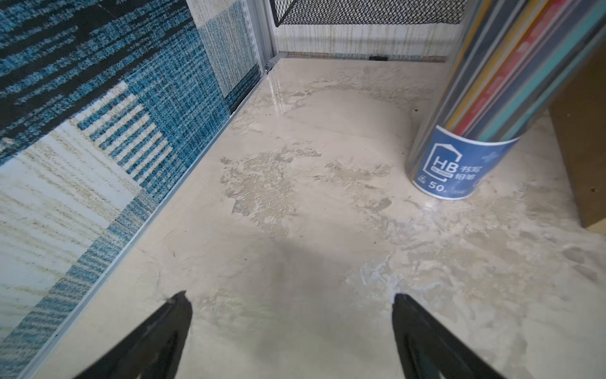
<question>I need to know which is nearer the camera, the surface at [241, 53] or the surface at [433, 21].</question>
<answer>surface at [433, 21]</answer>
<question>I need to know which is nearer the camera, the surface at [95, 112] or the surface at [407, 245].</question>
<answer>surface at [407, 245]</answer>
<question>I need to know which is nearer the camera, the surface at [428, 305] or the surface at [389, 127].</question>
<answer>surface at [428, 305]</answer>
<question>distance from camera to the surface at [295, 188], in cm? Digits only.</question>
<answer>24.6</answer>
